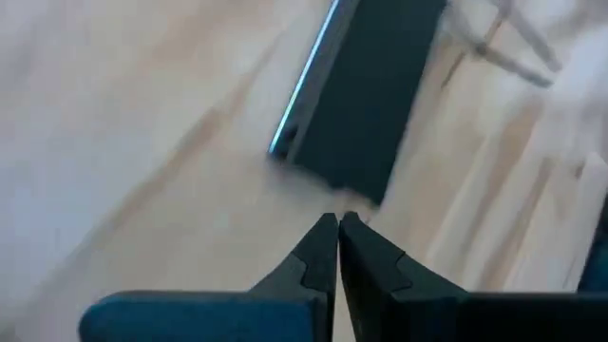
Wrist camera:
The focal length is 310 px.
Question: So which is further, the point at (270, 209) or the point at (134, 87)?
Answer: the point at (270, 209)

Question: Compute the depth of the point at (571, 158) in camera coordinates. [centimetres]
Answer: approx. 31.2 cm

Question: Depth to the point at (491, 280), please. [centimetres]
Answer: approx. 25.3 cm

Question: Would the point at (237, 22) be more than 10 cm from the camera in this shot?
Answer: yes

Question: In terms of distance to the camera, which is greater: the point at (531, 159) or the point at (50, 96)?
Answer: the point at (531, 159)

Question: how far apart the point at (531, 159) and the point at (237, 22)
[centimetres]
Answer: approx. 28.3 cm

